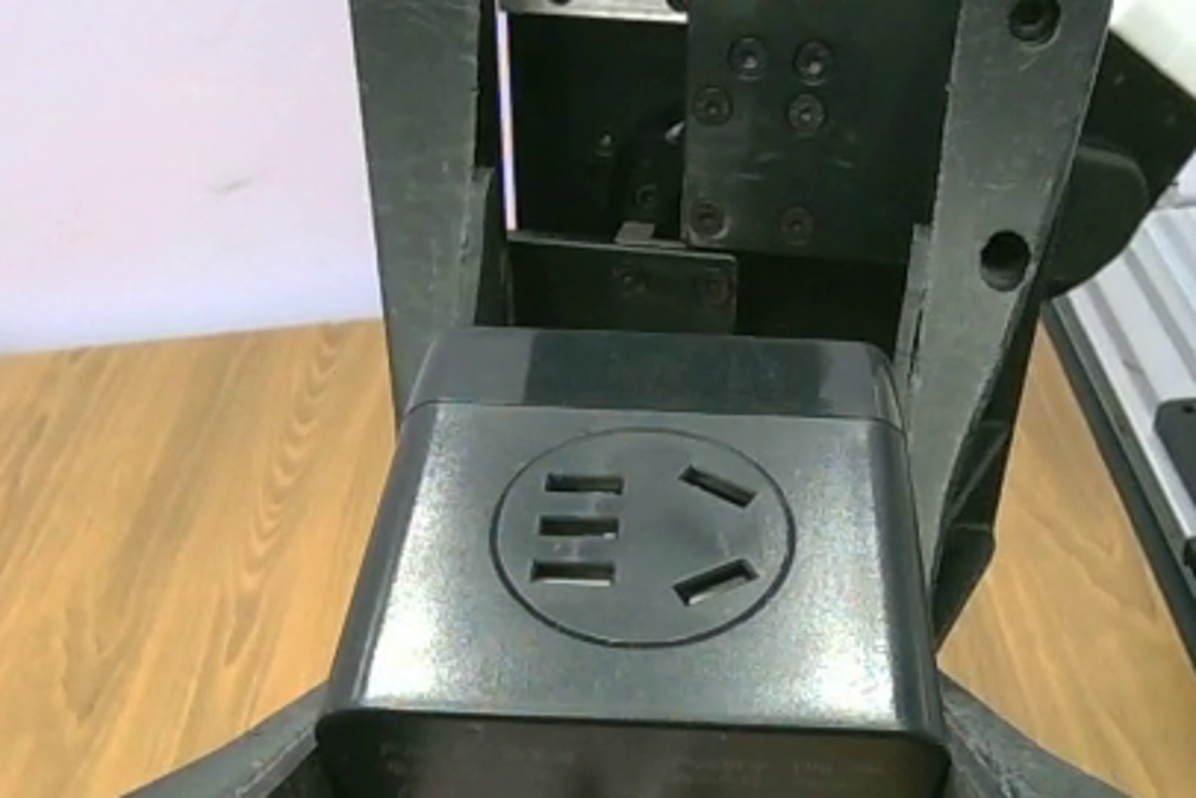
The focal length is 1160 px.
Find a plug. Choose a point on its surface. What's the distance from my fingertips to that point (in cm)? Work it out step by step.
Where the fingertips would meet: at (646, 681), depth ≈ 14.9 cm
Plug: at (640, 572), depth ≈ 11.7 cm
Ahead = object depth − fingertip depth = 11.7 − 14.9 = -3.2 cm
Right of the fingertips ≈ 0.1 cm
Down from the fingertips ≈ -1.4 cm
Straight-line distance = √(ahead² + right² + down²) = √((-3.2)² + 0.1² + (-1.4)²) = 3.5 cm
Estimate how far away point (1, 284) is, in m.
0.731
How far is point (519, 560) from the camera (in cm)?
11.8
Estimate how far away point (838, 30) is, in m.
0.177
